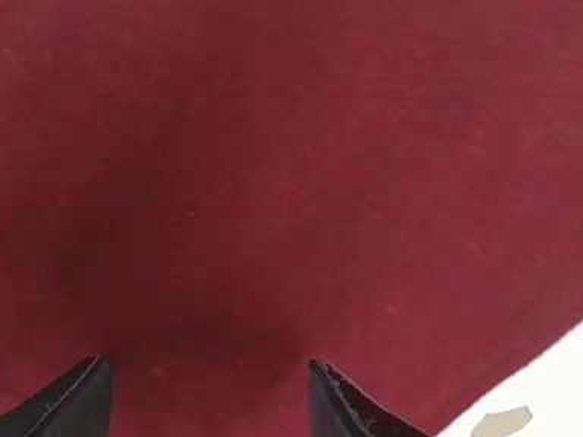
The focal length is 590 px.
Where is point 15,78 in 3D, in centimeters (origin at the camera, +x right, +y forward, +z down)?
(-5.6, 11.8, -2.9)

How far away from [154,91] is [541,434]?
16.0 centimetres

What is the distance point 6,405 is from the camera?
150 millimetres

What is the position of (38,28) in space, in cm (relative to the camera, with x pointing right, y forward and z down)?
(-5.0, 11.6, -3.8)

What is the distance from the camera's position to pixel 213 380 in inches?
6.24

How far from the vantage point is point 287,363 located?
161mm

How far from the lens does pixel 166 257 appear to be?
0.461ft

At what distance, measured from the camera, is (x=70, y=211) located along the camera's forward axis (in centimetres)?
13.2

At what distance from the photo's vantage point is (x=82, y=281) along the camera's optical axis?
0.457 feet

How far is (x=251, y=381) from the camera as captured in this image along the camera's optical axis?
161 mm

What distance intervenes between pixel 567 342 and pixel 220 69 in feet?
0.415

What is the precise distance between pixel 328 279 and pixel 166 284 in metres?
0.041

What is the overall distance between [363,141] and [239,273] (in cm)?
4.3

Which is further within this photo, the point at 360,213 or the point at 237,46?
the point at 360,213

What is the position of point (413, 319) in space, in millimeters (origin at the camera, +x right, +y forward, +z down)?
(33, 162, 28)

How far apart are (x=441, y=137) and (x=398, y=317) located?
50 mm

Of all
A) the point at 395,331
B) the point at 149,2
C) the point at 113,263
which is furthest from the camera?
the point at 395,331

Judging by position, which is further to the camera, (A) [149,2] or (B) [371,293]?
(B) [371,293]

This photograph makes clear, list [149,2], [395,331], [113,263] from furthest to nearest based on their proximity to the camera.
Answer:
1. [395,331]
2. [113,263]
3. [149,2]

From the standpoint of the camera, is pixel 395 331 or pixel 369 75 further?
pixel 395 331

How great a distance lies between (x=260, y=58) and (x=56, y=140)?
47 mm

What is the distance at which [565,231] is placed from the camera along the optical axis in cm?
15.8

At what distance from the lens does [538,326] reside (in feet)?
0.561
